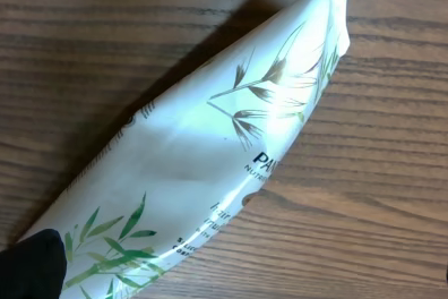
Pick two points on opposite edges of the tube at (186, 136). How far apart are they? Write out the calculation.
Real size ≈ 5.6 cm
Endpoints: (152, 102), (248, 198)
Size in the image = √((248 - 152)² + (198 - 102)²) = 136 px
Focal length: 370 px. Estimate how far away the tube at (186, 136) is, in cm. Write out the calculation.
Depth = focal length · real size / size in the image = 370 · 5.6 / 136 = 15.2 cm
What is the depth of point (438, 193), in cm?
22.6
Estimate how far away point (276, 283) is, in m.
0.23
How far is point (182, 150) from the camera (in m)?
0.15
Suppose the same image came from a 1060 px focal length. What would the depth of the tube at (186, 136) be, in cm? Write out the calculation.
Depth = focal length · real size / size in the image = 1060 · 5.6 / 136 = 43.6 cm
